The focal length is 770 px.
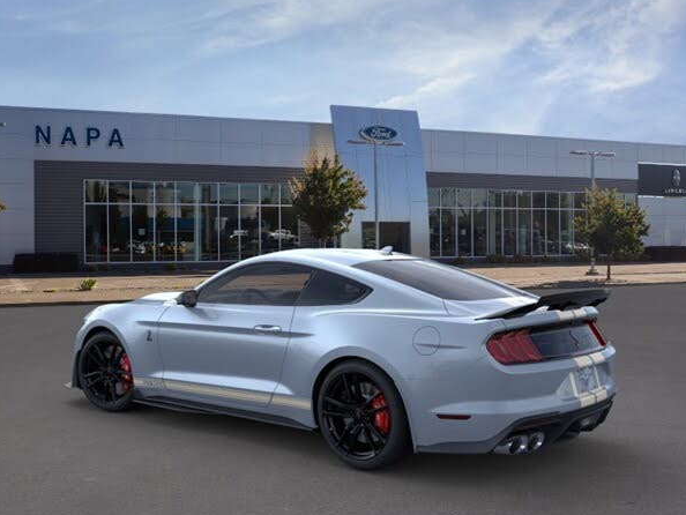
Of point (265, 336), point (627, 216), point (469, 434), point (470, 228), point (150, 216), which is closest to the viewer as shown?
point (469, 434)

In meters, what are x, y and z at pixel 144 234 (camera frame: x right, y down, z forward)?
(-9.31, -1.06, 36.11)

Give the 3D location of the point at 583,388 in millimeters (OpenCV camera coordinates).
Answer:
(1564, 851, 4978)

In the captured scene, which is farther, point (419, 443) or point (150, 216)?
point (150, 216)

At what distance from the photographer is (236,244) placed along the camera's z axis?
37935mm

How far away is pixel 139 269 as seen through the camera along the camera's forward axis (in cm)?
3559

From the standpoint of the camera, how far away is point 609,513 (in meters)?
4.24

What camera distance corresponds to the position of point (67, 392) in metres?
7.75

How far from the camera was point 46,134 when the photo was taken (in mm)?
34290

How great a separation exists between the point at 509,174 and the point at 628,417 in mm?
38560

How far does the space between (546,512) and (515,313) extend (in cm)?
118

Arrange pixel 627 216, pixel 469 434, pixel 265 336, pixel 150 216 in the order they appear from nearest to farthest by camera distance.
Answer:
1. pixel 469 434
2. pixel 265 336
3. pixel 627 216
4. pixel 150 216

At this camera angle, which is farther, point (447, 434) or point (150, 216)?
point (150, 216)

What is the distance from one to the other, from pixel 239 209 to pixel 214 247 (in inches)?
89.1

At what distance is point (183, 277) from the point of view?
101 ft

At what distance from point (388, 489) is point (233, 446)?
58.2 inches

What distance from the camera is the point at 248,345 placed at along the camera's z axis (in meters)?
5.61

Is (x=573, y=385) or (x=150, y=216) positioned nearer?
(x=573, y=385)

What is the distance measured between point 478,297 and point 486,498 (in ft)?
4.60

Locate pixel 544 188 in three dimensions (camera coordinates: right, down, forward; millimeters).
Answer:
(11882, -4053, 45119)

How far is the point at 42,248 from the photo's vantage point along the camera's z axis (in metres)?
34.4

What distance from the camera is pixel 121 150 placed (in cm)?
3540

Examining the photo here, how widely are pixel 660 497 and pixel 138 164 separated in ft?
111
